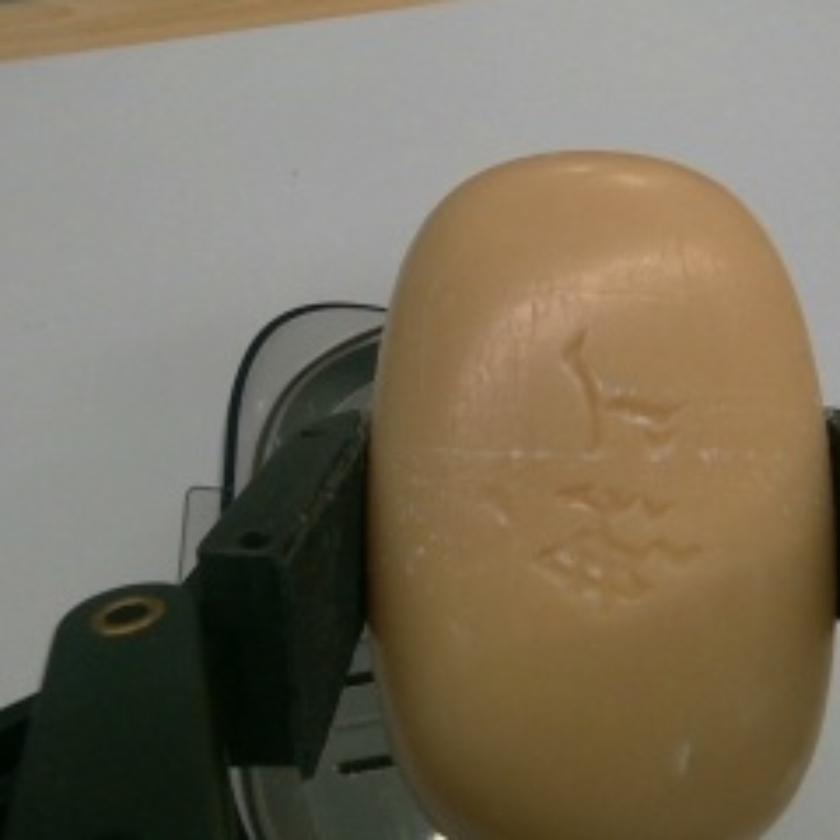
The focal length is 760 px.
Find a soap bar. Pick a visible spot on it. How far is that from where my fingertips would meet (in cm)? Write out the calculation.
Where the fingertips would meet: at (579, 470), depth ≈ 11.4 cm
Soap bar: at (603, 502), depth ≈ 8.0 cm
Forward = object depth - fingertip depth = 8.0 - 11.4 = -3.4 cm
Right of the fingertips ≈ 0.0 cm
Down from the fingertips ≈ 0.1 cm
Distance = sqrt(forward^2 + right^2 + down^2) = sqrt((-3.4)^2 + 0.0^2 + 0.1^2) = 3.4 cm
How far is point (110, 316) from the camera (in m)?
0.230
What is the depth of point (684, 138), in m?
0.293
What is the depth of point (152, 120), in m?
0.274
